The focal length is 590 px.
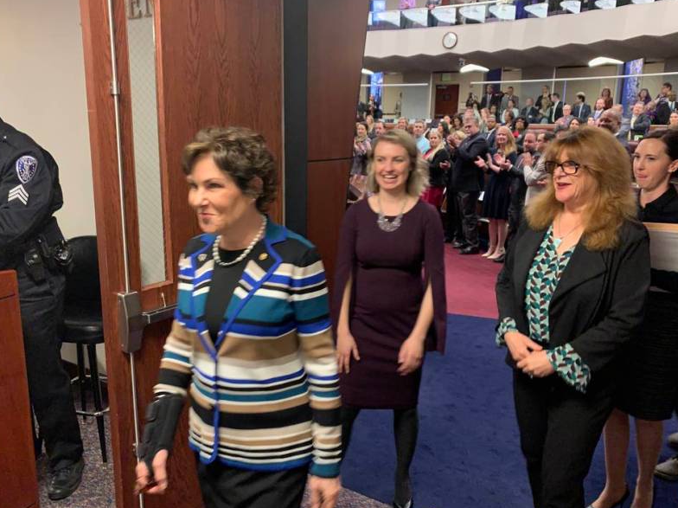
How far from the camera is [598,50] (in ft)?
50.6

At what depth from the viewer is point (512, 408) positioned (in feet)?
11.4

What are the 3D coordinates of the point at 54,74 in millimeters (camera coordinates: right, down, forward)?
(-1612, -1015, 3371)

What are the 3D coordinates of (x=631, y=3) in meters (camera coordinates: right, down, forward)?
(6.74, -5.75, 13.63)

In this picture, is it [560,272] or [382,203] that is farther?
[382,203]

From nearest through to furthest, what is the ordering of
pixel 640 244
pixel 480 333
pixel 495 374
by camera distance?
pixel 640 244 < pixel 495 374 < pixel 480 333

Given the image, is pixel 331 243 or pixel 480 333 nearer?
pixel 331 243

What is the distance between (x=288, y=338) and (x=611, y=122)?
124 inches

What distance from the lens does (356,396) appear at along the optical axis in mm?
2394

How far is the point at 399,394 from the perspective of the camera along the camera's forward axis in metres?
2.38

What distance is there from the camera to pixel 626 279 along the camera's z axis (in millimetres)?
1747

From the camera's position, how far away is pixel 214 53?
7.01 feet

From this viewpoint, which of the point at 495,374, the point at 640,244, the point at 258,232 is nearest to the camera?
the point at 258,232

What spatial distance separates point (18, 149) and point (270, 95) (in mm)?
1044

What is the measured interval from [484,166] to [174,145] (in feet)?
18.8

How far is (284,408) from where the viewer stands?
54.3 inches

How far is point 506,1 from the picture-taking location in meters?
15.8

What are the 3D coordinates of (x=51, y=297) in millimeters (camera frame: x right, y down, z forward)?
(-1238, 187, 2551)

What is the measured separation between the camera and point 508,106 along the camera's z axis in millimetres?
12987

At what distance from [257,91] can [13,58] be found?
2059 mm

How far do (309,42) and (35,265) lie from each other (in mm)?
1484

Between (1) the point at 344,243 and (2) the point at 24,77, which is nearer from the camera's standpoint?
(1) the point at 344,243

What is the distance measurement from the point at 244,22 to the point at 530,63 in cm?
1756
